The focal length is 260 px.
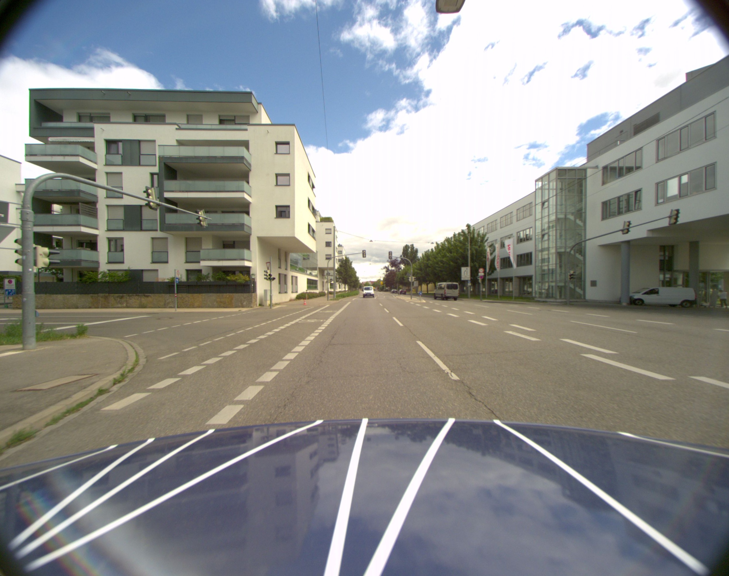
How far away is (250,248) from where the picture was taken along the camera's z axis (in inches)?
971

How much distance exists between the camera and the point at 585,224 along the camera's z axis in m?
27.2

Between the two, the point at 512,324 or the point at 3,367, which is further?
the point at 512,324

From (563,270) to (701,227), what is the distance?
1023 cm

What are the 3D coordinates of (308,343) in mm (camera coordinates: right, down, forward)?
(-1776, 1638, 7975)

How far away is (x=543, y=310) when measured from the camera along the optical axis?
15.3 meters

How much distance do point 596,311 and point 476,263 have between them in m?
24.6

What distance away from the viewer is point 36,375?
516 cm

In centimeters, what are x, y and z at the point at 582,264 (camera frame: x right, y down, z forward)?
(2458, -299, 2913)

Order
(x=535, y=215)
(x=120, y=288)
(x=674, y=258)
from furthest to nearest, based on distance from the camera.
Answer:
1. (x=535, y=215)
2. (x=674, y=258)
3. (x=120, y=288)

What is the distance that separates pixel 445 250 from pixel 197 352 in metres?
47.2

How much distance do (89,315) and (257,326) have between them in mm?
14464

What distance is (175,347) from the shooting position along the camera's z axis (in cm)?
788

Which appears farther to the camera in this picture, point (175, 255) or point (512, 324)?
point (175, 255)

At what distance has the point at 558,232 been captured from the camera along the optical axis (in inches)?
1068

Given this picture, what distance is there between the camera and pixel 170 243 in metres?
22.7

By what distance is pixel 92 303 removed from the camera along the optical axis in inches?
846

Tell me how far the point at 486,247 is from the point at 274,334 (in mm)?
41058

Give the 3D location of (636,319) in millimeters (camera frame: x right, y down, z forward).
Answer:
(11969, 1258, 11344)

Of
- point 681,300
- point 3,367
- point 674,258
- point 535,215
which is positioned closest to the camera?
point 3,367

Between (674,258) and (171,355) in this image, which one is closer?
(171,355)

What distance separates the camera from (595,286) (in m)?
27.3

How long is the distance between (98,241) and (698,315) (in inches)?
1704
